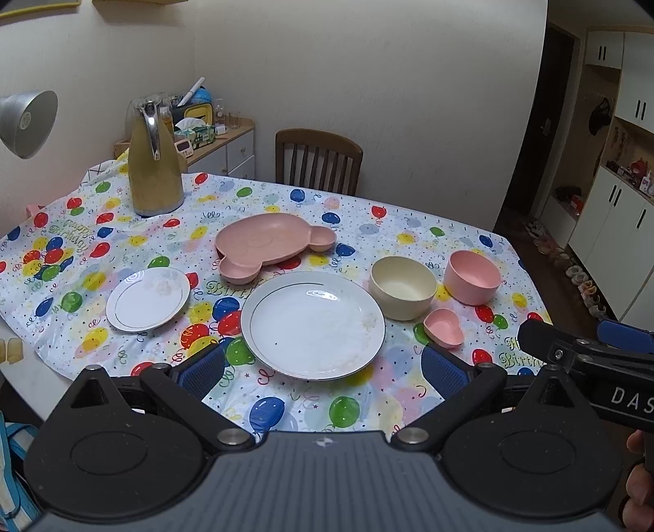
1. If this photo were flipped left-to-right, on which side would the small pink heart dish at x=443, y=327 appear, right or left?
left
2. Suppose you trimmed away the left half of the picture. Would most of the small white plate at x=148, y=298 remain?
no
